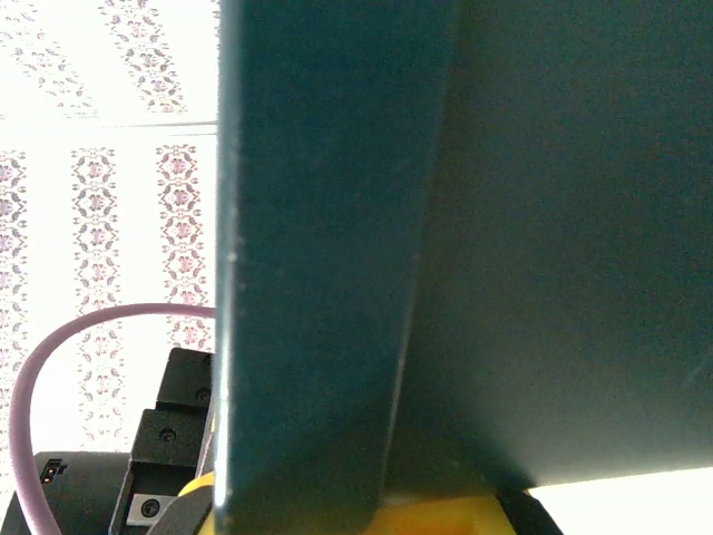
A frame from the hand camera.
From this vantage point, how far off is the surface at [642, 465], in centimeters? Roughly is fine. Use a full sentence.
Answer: The range from the camera to the surface at [642, 465] is 6 centimeters.
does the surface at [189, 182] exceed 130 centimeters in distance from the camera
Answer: no
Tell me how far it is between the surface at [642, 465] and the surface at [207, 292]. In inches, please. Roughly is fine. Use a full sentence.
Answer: A string stretched from the surface at [642, 465] to the surface at [207, 292] would measure 29 inches.
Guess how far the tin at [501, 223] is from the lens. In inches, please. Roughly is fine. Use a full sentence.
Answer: The z-distance from the camera to the tin at [501, 223] is 2 inches.
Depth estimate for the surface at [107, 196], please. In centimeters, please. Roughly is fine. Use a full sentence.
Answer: The camera is separated from the surface at [107, 196] by 74 centimeters.
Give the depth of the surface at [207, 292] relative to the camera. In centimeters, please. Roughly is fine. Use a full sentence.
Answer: The z-distance from the camera to the surface at [207, 292] is 74 centimeters.
